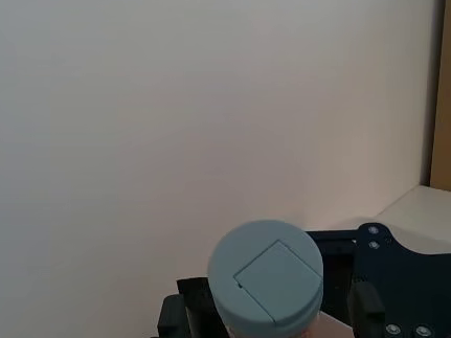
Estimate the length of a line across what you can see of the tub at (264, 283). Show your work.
True size ≈ 4.6 cm
Edges: (209, 287), (322, 287)
Size in pixels = 322 - 209 = 113 px
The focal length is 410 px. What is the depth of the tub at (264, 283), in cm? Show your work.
Depth = focal length × true size / size in pixels = 410 × 4.6 / 113 = 16.7 cm
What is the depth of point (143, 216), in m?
0.42
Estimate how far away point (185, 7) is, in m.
0.41
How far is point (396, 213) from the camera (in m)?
0.81
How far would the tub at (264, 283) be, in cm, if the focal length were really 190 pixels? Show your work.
Depth = focal length × true size / size in pixels = 190 × 4.6 / 113 = 7.7 cm
